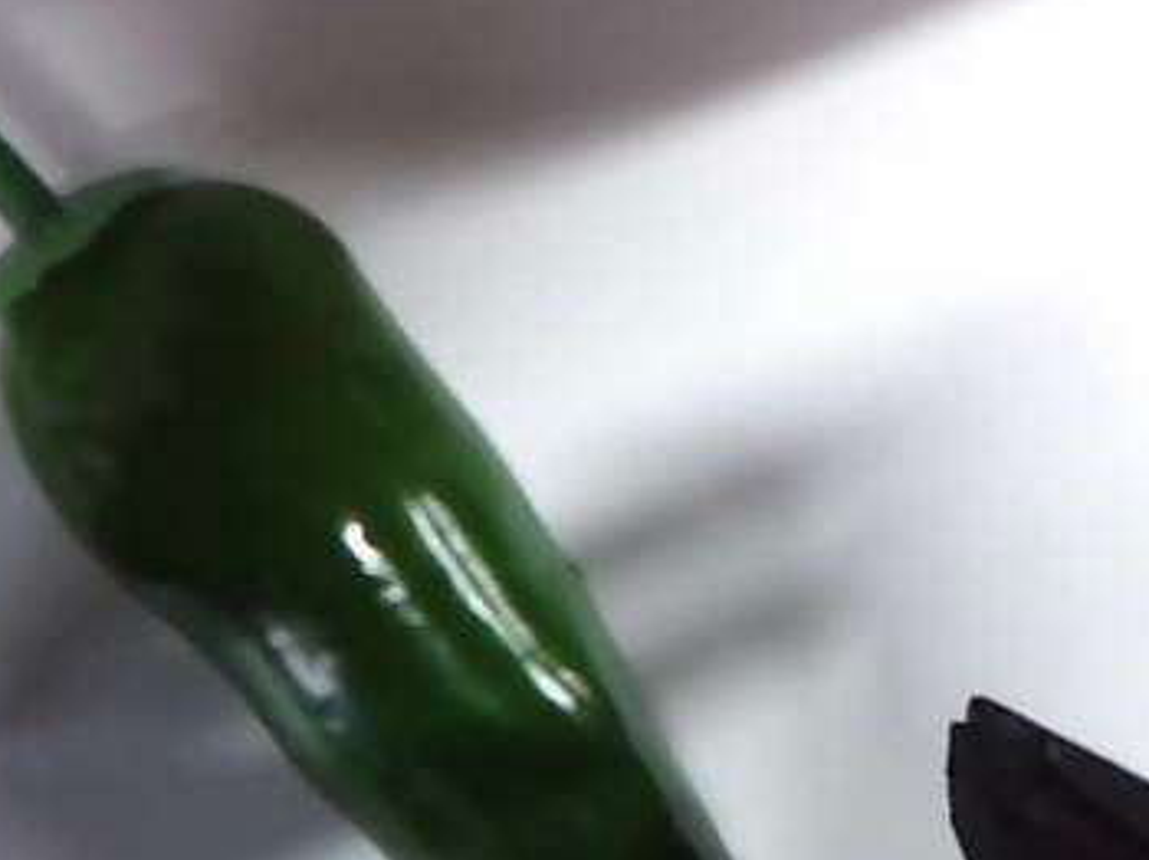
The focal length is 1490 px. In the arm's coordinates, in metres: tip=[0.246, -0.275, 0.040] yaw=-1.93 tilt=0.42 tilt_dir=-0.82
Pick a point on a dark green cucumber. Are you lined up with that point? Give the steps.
Dark green cucumber: pixel (362, 622)
Going straight down, the gripper lands at: (453, 756)
Offset right in the image ≈ -0.011 m
Offset up in the image ≈ 0.014 m
Image right, in the arm's axes = (cos(yaw), sin(yaw)) = (cos(-1.93), sin(-1.93)) = (-0.352, -0.936)
Image up, in the arm's axes = (-sin(yaw), cos(yaw)) = (0.936, -0.352)
Move = offset right * image right + offset up * image up = -0.011 * (-0.352, -0.936) + 0.014 * (0.936, -0.352) = (0.017, 0.005) m
New position = tip + move = (0.246, -0.275) + (0.017, 0.005) = (0.263, -0.270) m
Length of the move = sqrt(0.017^2 + 0.005^2) = 0.018 m
Lined up (within 0.02 m)? 0.018 < 0.02, so yes
